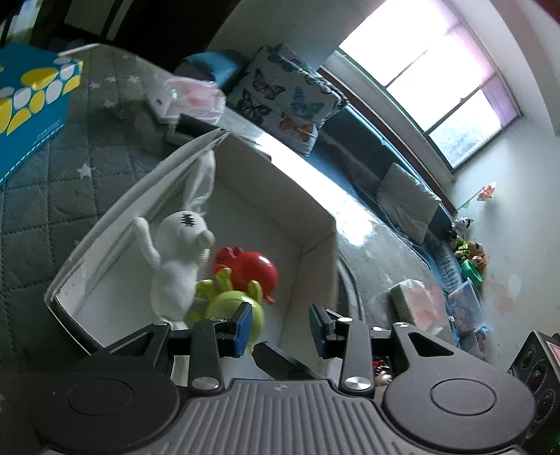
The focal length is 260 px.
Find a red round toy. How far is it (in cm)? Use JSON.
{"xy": [256, 273], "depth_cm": 23.7}
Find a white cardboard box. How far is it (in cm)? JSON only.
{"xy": [305, 207], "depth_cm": 34.4}
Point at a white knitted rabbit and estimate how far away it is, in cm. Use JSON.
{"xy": [179, 252], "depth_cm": 19.7}
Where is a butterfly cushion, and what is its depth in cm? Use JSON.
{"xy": [284, 98], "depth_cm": 136.1}
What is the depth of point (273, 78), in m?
1.308
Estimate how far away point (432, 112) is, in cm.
221.4
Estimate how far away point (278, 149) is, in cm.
53.5
